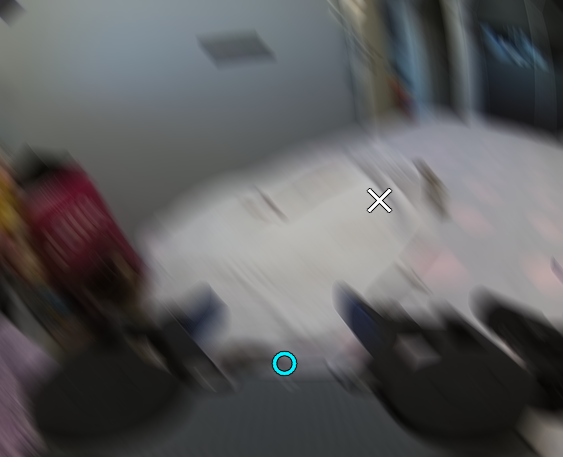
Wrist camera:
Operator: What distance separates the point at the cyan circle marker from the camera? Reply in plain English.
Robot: Roughly 9.2 inches.
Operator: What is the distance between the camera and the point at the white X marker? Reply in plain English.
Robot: About 14.2 inches.
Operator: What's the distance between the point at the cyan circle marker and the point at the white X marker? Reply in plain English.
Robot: About 10.1 inches apart.
